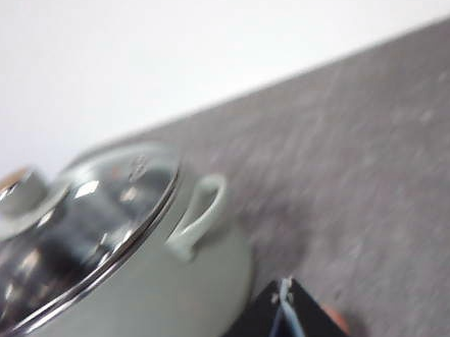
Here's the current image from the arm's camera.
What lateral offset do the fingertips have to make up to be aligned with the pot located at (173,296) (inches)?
Left by 3.1 in
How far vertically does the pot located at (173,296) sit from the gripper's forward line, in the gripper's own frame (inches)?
Down by 4.3 in
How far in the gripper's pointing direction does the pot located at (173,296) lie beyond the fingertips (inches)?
6.6 in
